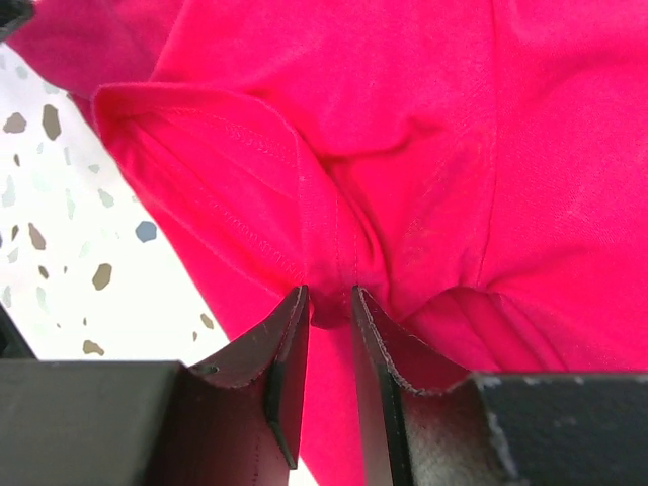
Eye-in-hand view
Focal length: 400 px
How much farther into the scene does the point at (413, 248) lie than the point at (254, 428)?
[1] 8 cm
[2] 16 cm
Answer: 1
Depth reading at the point at (410, 120)?
[1] 14 cm
[2] 7 cm
Answer: 1
What's the distance to the point at (302, 438) from the camera position?
[1] 18 cm
[2] 9 cm
Answer: 1
How far is the point at (116, 142) from where the picture was taken?
[1] 12 cm
[2] 8 cm
[3] 19 cm
[4] 30 cm
Answer: 3
If you stretched a string from the point at (302, 438) straight to the point at (254, 428), how long would it be?
[1] 35 cm
[2] 22 cm
[3] 14 cm
[4] 55 cm
Answer: 3
Checking: how far is the point at (51, 286) from my camera right now?
[1] 25 cm
[2] 5 cm
[3] 15 cm
[4] 9 cm
Answer: 1
